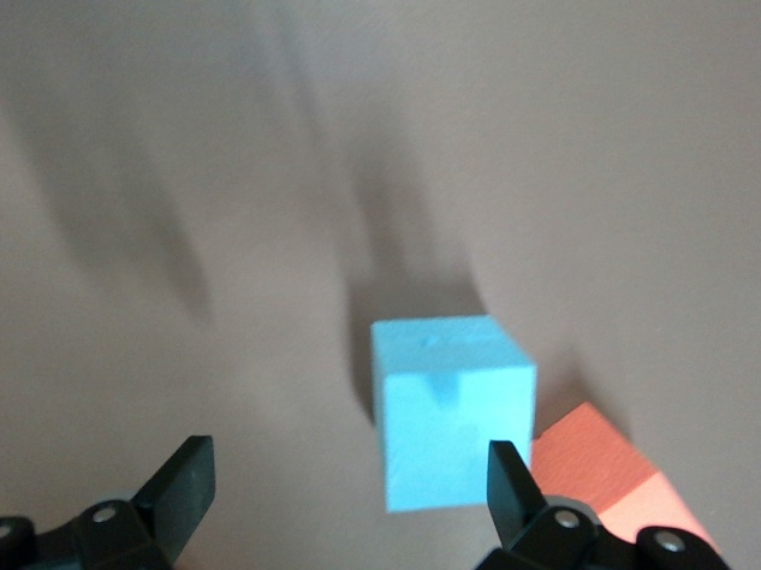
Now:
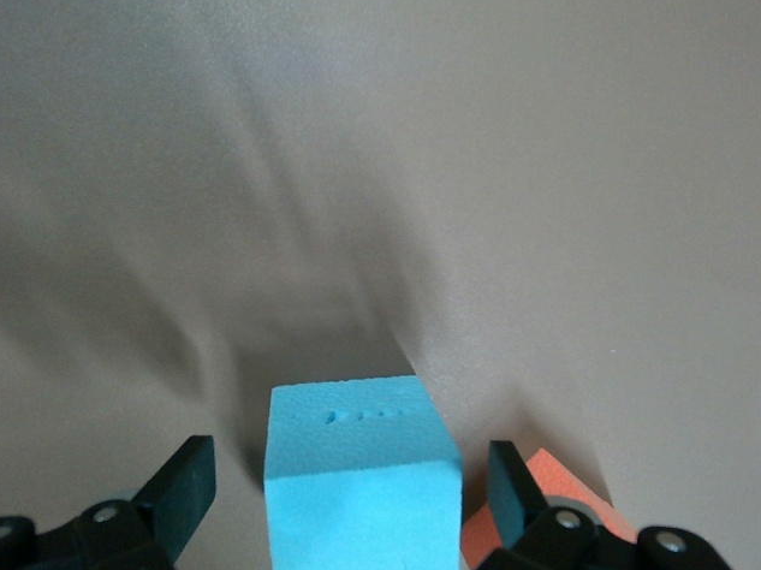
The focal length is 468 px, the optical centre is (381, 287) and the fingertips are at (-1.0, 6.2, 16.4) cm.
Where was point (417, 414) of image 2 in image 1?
[493, 340]
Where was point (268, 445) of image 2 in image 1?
[375, 361]
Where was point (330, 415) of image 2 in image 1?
[422, 340]
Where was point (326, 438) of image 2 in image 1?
[422, 354]
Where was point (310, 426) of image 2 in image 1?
[408, 347]
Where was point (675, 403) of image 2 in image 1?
[705, 385]
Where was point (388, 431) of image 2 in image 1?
[471, 350]
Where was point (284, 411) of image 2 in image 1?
[384, 338]
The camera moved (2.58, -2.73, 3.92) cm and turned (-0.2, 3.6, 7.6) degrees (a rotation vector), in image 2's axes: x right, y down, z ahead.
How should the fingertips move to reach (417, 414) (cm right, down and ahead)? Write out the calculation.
In image 1: (493, 340)
Lens distortion: small
Without the rotation = (493, 340) rotated by (0.2, -3.6, -7.6) degrees = (468, 325)
Disparity in y = 325 - 414 = -89 px
Pixels from centre = 325 - 287 = 38 px
Depth = (focal length * move down - pixels from centre * move ahead) / disparity = (468 * (-2.73) - 38 * 3.92) / (-89) = (-1277.64 - 148.96) / (-89) = -1426.6 / (-89) = 16.0 cm
Right of the camera = (x - centre x) * depth / focal length = (417 - 381) * 16.0 / 468 = 1.2 cm
Down from the camera = (y - centre y) * depth / focal length = (414 - 287) * 16.0 / 468 = 4.3 cm
Offset = (right, down, depth) - fingertips = (1.2, 4.3, 16.0) - (-1.0, 6.2, 16.4) = (2.2, -1.9, -0.4) cm
Between the fingers? no
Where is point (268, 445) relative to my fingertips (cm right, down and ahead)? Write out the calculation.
In image 1: (375, 361)
Lens distortion: small
Without the rotation = (375, 361) rotated by (0.2, -3.6, -7.6) degrees = (355, 362)
Disparity in x = 355 - 268 = 87 px
Pixels from centre = 355 - 381 = -26 px
Depth = (focal length * move right - pixels from centre * move ahead) / disparity = (468 * 2.58 - (-26) * 3.92) / 87 = (1207.44 - (-101.92)) / 87 = 1309.36 / 87 = 15.1 cm
Right of the camera = (x - centre x) * depth / focal length = (268 - 381) * 15.1 / 468 = -3.6 cm
Down from the camera = (y - centre y) * depth / focal length = (445 - 287) * 15.1 / 468 = 5.1 cm
Offset = (right, down, depth) - fingertips = (-3.6, 5.1, 15.1) - (-1.0, 6.2, 16.4) = (-2.6, -1.1, -1.3) cm
Between the fingers? maybe
